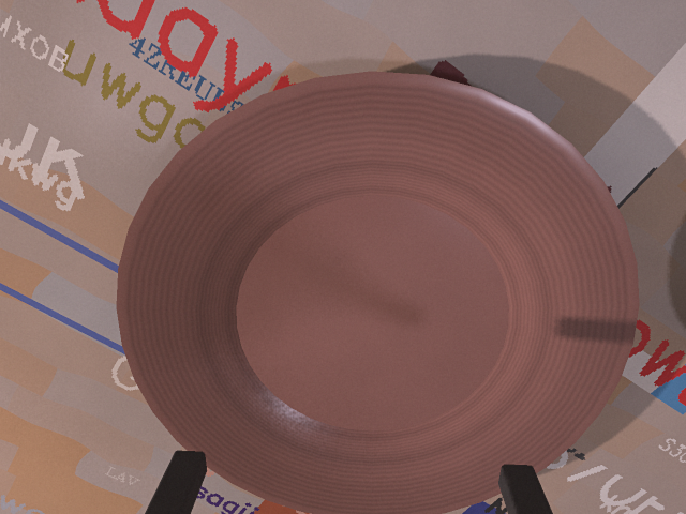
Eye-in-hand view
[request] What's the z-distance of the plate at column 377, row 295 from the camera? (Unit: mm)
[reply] about 168 mm
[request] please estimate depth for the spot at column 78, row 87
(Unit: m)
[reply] about 0.147 m
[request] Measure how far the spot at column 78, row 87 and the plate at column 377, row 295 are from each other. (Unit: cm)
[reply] about 11.9 cm
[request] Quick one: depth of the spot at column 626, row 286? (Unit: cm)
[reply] about 15.1 cm
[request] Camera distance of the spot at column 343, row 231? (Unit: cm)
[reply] about 15.9 cm
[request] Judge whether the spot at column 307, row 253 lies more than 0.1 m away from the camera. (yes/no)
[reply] yes
